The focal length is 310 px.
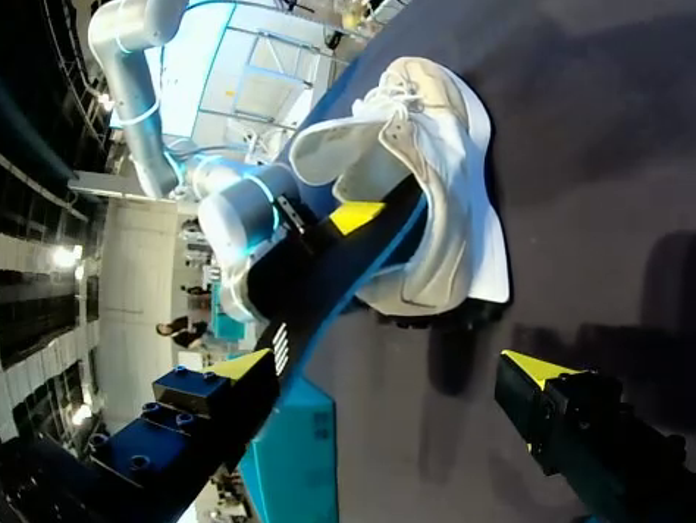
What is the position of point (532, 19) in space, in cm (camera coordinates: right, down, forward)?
(16.7, -22.8, 18.6)

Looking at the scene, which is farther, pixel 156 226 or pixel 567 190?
pixel 156 226

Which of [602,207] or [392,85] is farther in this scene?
[392,85]

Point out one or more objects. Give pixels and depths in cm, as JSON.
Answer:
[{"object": "shoe", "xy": [451, 194], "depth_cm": 20.7}]

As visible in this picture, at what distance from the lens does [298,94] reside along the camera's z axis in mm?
3376

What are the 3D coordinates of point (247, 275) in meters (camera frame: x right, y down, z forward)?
(-0.095, 0.014, 0.282)

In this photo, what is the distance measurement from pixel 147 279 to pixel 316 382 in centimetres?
692.5

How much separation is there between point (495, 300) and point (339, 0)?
8.578 ft

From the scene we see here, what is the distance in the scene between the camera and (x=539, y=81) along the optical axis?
0.190m

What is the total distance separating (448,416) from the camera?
0.261 m

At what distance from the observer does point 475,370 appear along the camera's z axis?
0.241m

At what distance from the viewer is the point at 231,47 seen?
109.82 inches

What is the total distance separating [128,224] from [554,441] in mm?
7620

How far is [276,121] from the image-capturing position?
13.428ft

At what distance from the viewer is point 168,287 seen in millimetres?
6091

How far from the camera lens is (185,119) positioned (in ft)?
5.574

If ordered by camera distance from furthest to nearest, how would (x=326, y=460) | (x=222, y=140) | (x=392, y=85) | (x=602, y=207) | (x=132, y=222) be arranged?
(x=132, y=222) > (x=222, y=140) > (x=326, y=460) > (x=392, y=85) > (x=602, y=207)

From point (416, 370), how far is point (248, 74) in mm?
3916
